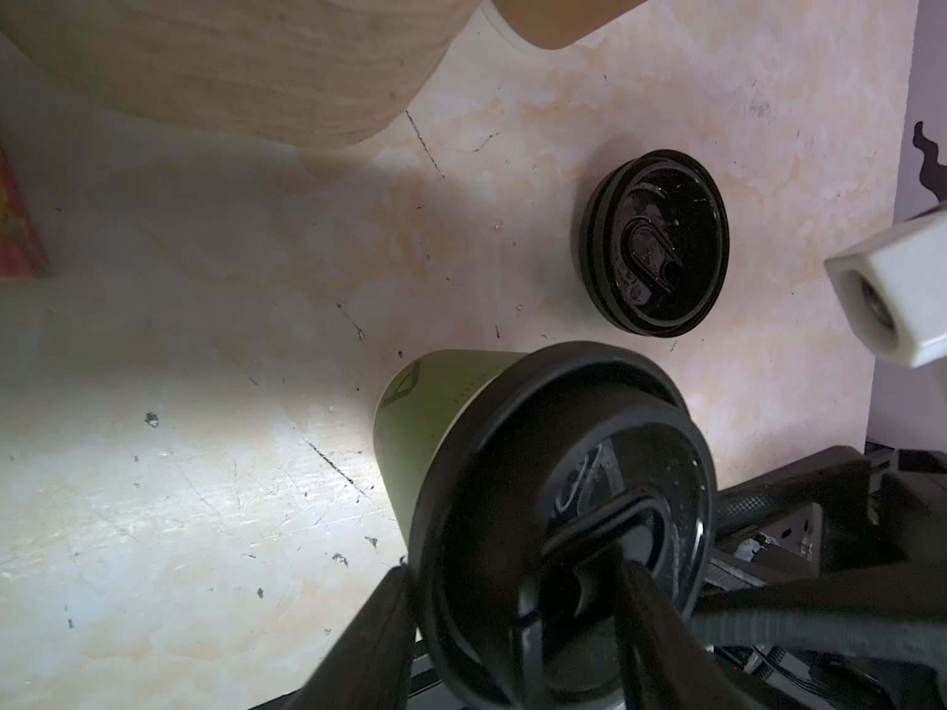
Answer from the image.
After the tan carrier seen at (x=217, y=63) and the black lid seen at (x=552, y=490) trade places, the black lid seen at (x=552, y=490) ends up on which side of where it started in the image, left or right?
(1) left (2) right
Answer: (1) left
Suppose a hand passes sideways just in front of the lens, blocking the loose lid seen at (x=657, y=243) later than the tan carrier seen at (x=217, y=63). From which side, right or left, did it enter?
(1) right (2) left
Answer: (2) left
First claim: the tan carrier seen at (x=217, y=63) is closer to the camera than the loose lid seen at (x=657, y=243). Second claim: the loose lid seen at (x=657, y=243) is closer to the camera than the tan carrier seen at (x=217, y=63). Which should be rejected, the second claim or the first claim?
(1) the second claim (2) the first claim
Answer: (1) the second claim
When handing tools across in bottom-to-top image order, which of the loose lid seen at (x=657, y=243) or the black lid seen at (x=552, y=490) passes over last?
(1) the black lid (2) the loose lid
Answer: (2) the loose lid
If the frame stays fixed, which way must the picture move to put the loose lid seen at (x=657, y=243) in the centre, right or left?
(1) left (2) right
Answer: (1) left
